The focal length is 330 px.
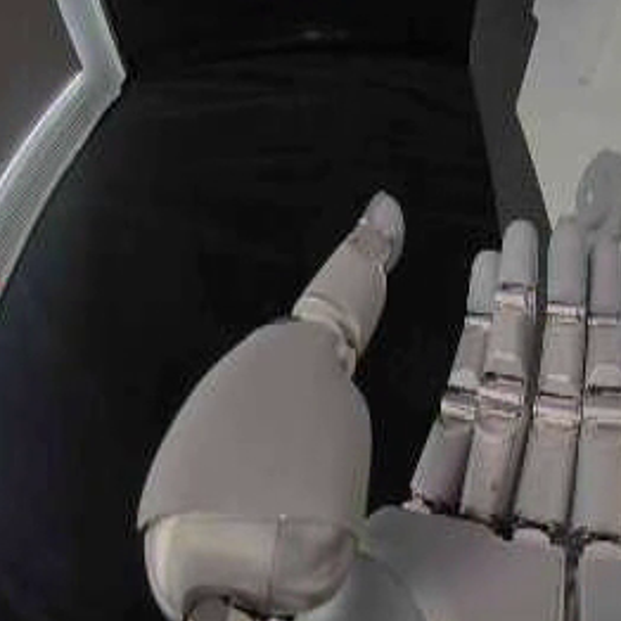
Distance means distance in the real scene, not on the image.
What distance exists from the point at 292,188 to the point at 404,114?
0.427 metres

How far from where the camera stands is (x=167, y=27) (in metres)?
1.278

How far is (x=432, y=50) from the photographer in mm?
1060

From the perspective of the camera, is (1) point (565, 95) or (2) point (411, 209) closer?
(1) point (565, 95)

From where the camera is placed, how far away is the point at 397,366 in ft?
2.431

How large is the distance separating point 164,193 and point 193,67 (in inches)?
25.99

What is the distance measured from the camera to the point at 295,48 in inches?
48.93

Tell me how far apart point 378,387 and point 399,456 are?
138 millimetres

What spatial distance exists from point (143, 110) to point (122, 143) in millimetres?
170

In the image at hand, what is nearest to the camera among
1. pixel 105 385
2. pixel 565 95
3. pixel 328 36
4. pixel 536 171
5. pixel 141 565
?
pixel 565 95

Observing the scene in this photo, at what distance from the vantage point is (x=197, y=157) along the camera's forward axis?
3.796 ft

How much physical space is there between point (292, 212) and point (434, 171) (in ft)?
1.426

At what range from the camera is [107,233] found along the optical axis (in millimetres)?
1150

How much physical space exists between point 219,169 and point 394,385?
82.8 centimetres

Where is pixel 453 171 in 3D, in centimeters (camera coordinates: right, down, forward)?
(41.7, -34.3, 88.5)

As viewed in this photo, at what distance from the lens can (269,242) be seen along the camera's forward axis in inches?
37.02

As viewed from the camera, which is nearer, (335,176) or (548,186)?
(548,186)

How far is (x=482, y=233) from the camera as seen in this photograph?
0.798 m

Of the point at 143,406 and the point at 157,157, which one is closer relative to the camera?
the point at 143,406

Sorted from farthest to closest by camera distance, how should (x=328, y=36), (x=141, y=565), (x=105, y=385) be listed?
(x=328, y=36) → (x=105, y=385) → (x=141, y=565)

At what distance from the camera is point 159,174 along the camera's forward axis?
1183mm

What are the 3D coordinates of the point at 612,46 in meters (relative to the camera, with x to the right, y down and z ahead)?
(0.178, -0.142, 0.119)

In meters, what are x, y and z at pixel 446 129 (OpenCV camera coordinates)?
(0.425, -0.488, 0.949)
